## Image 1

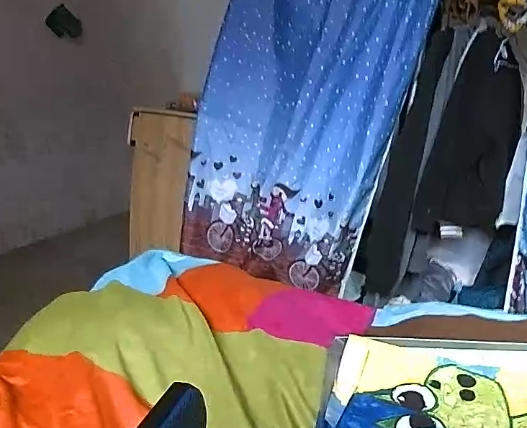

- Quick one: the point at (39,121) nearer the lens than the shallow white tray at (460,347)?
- No
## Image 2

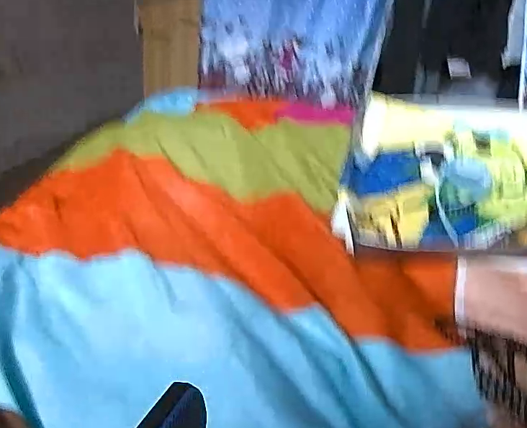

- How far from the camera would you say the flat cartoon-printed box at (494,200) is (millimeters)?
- Approx. 445 mm
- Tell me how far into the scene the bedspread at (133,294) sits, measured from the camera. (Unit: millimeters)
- Approx. 341 mm
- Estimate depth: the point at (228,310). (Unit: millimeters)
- Approx. 320 mm
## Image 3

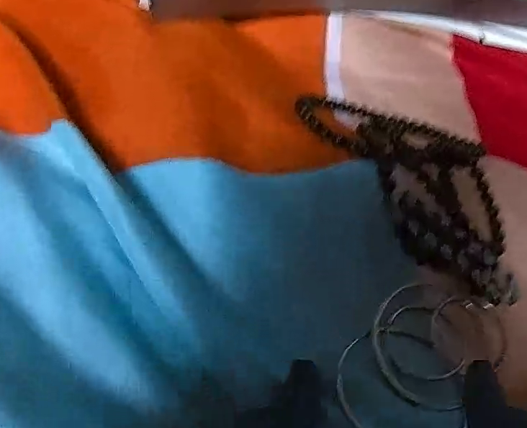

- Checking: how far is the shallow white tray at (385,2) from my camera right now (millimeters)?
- Approx. 240 mm
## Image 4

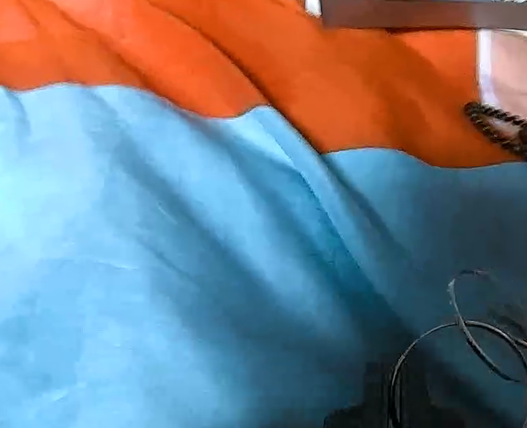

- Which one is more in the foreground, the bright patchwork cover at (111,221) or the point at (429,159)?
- The bright patchwork cover at (111,221)
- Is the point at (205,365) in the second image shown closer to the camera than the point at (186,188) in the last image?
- No
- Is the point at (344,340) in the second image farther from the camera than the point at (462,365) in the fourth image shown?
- Yes
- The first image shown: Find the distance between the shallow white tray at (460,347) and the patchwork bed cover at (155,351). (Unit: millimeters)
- Approx. 389 mm
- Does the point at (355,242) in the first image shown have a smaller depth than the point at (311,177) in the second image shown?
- No
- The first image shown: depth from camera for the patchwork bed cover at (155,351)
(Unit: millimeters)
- Approx. 540 mm
